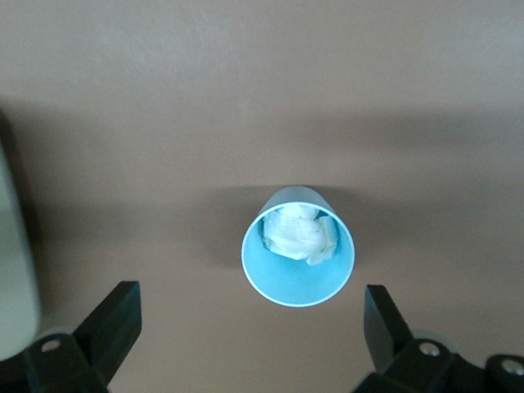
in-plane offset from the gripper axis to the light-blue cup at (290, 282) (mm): right by 20, down by 41
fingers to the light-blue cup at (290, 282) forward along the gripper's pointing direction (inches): 5
